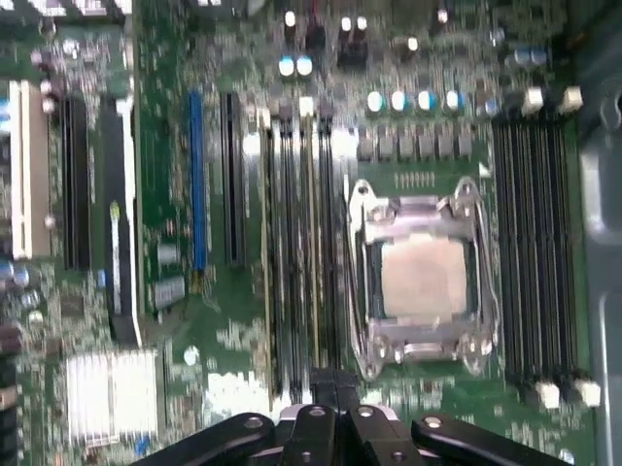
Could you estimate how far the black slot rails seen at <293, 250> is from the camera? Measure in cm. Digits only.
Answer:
20.1
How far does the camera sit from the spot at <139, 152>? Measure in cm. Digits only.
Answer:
13.2
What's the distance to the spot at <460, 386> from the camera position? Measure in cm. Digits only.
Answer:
20.2
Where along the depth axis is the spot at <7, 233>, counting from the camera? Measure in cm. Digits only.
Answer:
19.6
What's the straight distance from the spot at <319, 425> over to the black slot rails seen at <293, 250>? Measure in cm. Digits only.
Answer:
10.6
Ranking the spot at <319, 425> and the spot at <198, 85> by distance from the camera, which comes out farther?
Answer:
spot at <198, 85>
